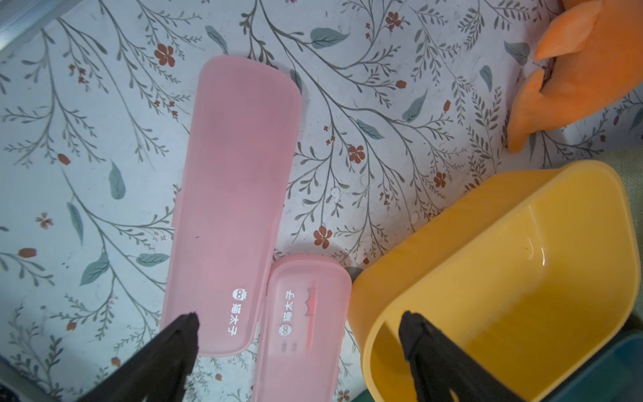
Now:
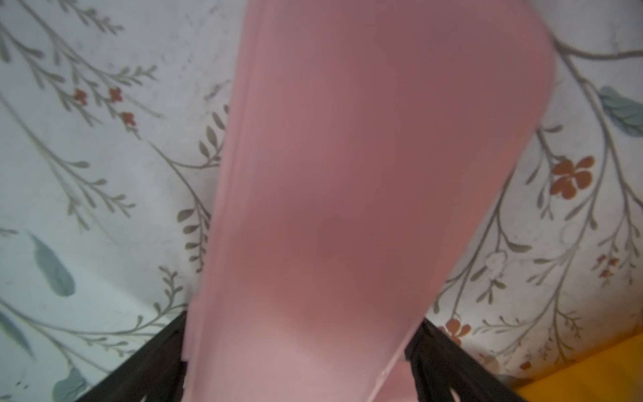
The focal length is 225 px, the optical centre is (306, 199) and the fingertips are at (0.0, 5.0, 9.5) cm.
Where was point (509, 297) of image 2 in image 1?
[346, 214]
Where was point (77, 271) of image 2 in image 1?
[129, 184]
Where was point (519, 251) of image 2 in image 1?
[344, 188]
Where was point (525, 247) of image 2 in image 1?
[346, 186]
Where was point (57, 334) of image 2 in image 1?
[103, 225]
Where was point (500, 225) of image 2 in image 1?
[332, 173]
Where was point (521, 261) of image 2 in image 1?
[347, 193]
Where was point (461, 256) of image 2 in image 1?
[319, 189]
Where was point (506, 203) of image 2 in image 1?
[333, 164]
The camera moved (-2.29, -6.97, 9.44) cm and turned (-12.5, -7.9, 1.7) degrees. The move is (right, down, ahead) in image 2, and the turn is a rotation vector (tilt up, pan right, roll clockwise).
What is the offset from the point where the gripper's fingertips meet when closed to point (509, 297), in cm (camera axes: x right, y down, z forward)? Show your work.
In image 1: (346, 214)
Lens distortion: small
With the camera's turn undone = (346, 214) rotated by (12.5, 7.9, -1.7) degrees = (379, 162)
Shift in y = 162 - 297 = -135 px
Pixels from centre = 162 - 199 = -37 px
Depth = (focal length * move down - pixels from centre * move ahead) / shift = (225 * (-6.97) - (-37) * 9.44) / (-135) = (-1568.25 - (-349.28)) / (-135) = -1218.97 / (-135) = 9.0 cm
Right of the camera ~ 8.2 cm
Down from the camera ~ 3.7 cm
From the fingertips = (right, down, depth) - fingertips = (8.2, 3.7, 9.0) - (0.0, 5.0, 9.5) = (8.2, -1.3, -0.5) cm
If I closed now, would that point be between the fingertips? no
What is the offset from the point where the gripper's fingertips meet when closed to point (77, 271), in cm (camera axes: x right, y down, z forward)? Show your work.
In image 1: (129, 184)
Lens distortion: small
With the camera's turn undone = (129, 184) rotated by (12.5, 7.9, -1.7) degrees = (169, 142)
Shift in y = 142 - 271 = -129 px
Pixels from centre = 142 - 199 = -57 px
Depth = (focal length * move down - pixels from centre * move ahead) / shift = (225 * (-6.97) - (-57) * 9.44) / (-129) = (-1568.25 - (-538.08)) / (-129) = -1030.17 / (-129) = 8.0 cm
Right of the camera ~ -8.1 cm
Down from the camera ~ 2.4 cm
From the fingertips = (right, down, depth) - fingertips = (-8.1, 2.4, 8.0) - (0.0, 5.0, 9.5) = (-8.1, -2.6, -1.5) cm
If I closed now, would that point be between the fingertips? no
